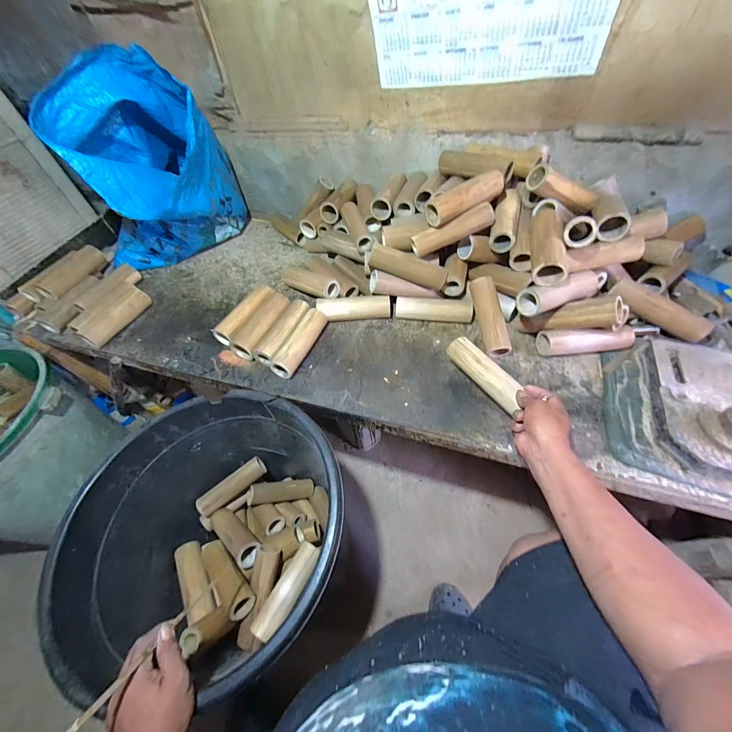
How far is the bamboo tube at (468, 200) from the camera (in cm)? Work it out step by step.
Opposite edges: (425, 217), (503, 177)
Actual span: about 18.6 cm
Apparent span = sqrt((503 - 425)^2 + (217 - 177)^2) = 88 px
Focal length: about 310 px
Distance from the camera = focal length * actual span / apparent span = 310 * 18.6 / 88 = 65.5 cm
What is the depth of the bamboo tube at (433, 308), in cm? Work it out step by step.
Opposite edges: (394, 307), (473, 312)
Actual span: about 19.3 cm
Apparent span = sqrt((473 - 394)^2 + (312 - 307)^2) = 79 px
Distance from the camera = focal length * actual span / apparent span = 310 * 19.3 / 79 = 75.7 cm
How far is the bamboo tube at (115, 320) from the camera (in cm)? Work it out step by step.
Opposite edges: (82, 339), (141, 289)
Actual span: about 20.5 cm
Apparent span = sqrt((141 - 82)^2 + (339 - 289)^2) = 77 px
Distance from the camera = focal length * actual span / apparent span = 310 * 20.5 / 77 = 82.5 cm
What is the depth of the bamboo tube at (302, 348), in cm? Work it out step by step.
Opposite edges: (322, 313), (277, 375)
Actual span: about 17.6 cm
Apparent span = sqrt((322 - 277)^2 + (375 - 313)^2) = 77 px
Distance from the camera = focal length * actual span / apparent span = 310 * 17.6 / 77 = 70.9 cm
